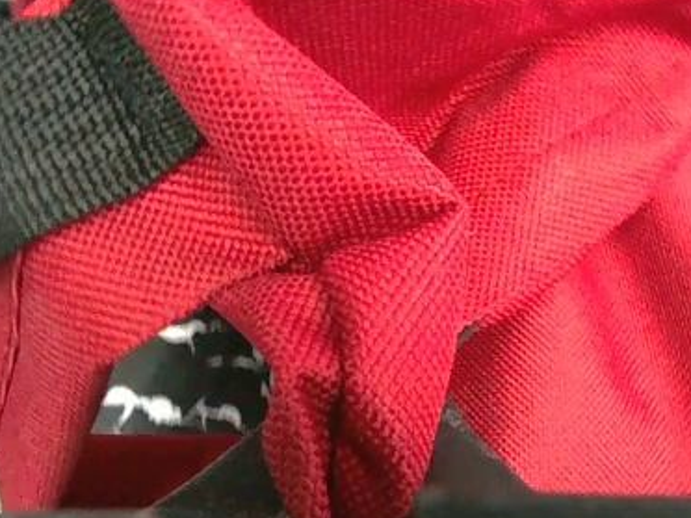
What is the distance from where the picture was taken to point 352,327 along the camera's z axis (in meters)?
0.08

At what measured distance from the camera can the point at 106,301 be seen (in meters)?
0.09

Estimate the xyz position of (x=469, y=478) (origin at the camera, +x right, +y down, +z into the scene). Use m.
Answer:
(0.013, 0.024, 0.085)

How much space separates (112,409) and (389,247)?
0.26 m

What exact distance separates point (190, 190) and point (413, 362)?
0.100 ft

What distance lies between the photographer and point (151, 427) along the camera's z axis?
1.047 ft

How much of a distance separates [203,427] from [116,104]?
25.2 cm

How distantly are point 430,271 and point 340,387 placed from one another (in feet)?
0.05

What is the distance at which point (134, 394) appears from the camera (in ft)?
1.06

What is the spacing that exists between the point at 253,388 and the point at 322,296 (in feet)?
0.84

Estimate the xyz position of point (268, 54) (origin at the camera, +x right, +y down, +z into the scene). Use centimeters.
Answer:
(-0.8, -2.1, 8.3)

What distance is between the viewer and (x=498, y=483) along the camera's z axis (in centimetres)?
8.2

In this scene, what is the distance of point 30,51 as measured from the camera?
0.09 m

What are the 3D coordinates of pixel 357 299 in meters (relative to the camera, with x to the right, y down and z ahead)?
(0.001, 0.004, 0.082)

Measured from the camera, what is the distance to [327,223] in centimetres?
8.4

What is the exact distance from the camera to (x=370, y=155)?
83 millimetres

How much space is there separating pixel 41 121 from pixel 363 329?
0.132 ft

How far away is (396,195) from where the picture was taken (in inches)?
3.25
